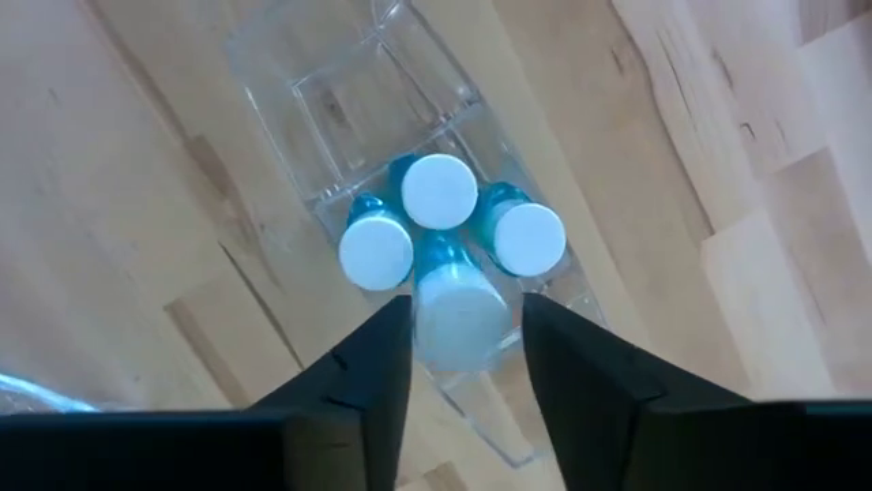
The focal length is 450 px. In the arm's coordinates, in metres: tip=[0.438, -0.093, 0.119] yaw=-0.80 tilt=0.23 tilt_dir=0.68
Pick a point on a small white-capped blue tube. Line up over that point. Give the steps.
Small white-capped blue tube: at (376, 251)
Going straight down, the gripper lands at: (474, 315)
Error right in the image ≈ -0.026 m
Error up in the image ≈ 0.013 m
Image right, in the arm's axes = (cos(yaw), sin(yaw)) = (cos(-0.80), sin(-0.80)) = (0.697, -0.717)
Image up, in the arm's axes = (-sin(yaw), cos(yaw)) = (0.717, 0.697)
Move = error right × image right + error up × image up = -0.026 × (0.697, -0.717) + 0.013 × (0.717, 0.697) = (-0.009, 0.028) m
Target = tip + move = (0.438, -0.093) + (-0.009, 0.028) = (0.429, -0.065) m
Distance to move = √((-0.009)² + 0.028²) = 0.029 m
Already lined up (within 0.02 m)? 0.029 ≥ 0.02, so no
